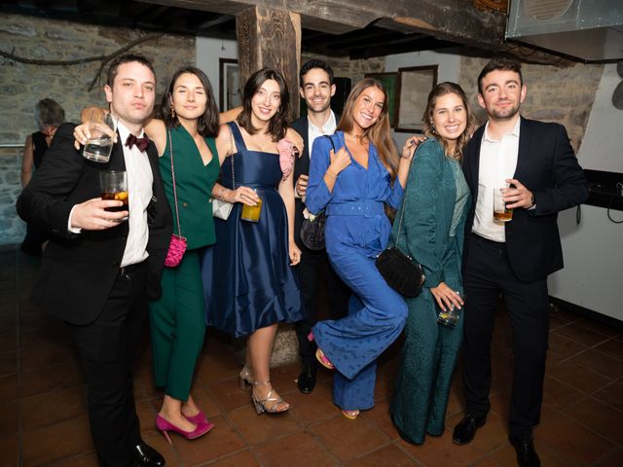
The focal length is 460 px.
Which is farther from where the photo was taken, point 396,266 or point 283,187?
point 283,187

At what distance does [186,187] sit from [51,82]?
204 inches

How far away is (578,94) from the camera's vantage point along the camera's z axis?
15.3ft

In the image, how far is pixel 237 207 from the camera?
2.52 meters

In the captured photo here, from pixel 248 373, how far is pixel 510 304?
1661 millimetres

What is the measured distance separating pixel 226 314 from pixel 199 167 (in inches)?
32.6

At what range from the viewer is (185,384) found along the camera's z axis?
8.04ft

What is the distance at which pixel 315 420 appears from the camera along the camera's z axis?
9.00ft

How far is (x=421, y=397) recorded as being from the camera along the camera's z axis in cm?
241

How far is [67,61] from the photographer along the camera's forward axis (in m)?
6.23

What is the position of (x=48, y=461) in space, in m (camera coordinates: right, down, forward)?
(-1.32, 1.15, 2.33)

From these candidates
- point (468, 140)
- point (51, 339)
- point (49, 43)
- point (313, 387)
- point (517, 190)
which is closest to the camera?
point (517, 190)

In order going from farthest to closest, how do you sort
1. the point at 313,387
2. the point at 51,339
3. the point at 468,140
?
the point at 51,339, the point at 313,387, the point at 468,140

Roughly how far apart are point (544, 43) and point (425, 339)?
3094mm

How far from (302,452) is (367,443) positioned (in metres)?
0.37

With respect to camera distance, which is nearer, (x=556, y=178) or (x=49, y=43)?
(x=556, y=178)

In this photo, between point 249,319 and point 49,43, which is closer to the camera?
point 249,319

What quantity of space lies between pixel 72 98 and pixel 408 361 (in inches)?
238

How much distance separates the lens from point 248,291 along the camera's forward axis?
2.57 metres

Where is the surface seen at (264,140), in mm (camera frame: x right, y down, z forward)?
(-266, -523, 2611)

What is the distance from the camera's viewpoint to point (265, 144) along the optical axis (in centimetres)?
260

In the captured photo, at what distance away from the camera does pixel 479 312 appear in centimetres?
257

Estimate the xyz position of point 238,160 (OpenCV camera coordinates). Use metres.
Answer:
(-0.40, -0.40, 2.50)
